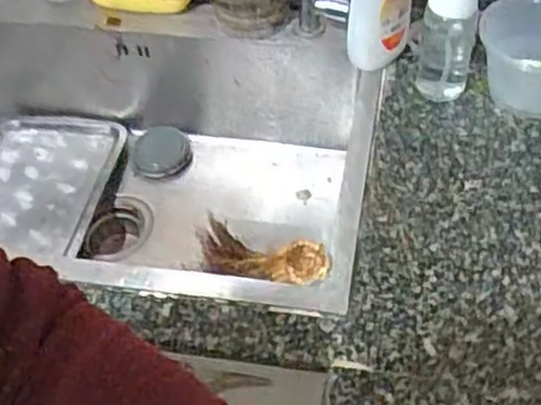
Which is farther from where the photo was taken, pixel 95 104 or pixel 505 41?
pixel 95 104

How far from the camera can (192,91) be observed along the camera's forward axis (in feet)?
3.31

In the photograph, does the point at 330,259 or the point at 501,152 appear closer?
the point at 330,259

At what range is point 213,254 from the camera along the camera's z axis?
910mm

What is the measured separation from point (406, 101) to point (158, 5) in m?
0.37

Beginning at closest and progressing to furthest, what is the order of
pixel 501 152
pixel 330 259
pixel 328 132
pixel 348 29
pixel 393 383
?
1. pixel 393 383
2. pixel 330 259
3. pixel 501 152
4. pixel 348 29
5. pixel 328 132

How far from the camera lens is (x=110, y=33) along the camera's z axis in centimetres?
94.3

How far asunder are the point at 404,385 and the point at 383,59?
41.5 centimetres

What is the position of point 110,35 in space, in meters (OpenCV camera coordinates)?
(-0.216, -0.228, 0.946)

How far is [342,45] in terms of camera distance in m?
0.89

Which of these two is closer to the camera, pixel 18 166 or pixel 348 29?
pixel 348 29

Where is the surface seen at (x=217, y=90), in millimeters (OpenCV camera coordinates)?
(-74, -161, 989)

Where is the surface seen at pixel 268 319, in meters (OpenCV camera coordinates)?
(0.000, 0.104, 0.641)

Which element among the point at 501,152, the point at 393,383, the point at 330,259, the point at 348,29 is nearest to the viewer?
the point at 393,383

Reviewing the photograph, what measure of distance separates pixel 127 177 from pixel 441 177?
504mm

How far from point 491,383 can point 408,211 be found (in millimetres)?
194

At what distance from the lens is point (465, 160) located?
732 millimetres

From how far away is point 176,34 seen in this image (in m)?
0.93

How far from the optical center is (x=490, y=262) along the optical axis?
2.145 feet

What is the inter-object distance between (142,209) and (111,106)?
17.7 centimetres

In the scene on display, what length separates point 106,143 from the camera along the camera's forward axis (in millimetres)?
1051

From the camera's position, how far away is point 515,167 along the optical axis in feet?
2.36

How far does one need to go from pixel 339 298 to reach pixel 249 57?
408 millimetres
